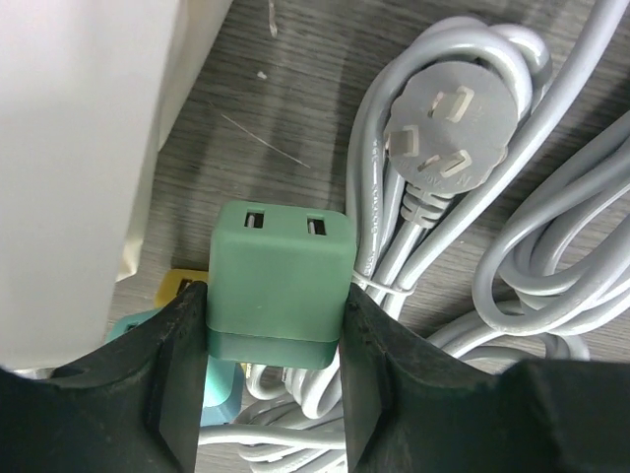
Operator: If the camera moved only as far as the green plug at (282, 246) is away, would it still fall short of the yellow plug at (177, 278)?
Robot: yes
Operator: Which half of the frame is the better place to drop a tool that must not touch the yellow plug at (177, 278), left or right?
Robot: right
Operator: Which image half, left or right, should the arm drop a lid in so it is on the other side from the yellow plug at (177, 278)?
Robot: right
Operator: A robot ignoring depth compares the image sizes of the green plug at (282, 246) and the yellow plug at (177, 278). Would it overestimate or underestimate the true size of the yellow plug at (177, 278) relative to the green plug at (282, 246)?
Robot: underestimate
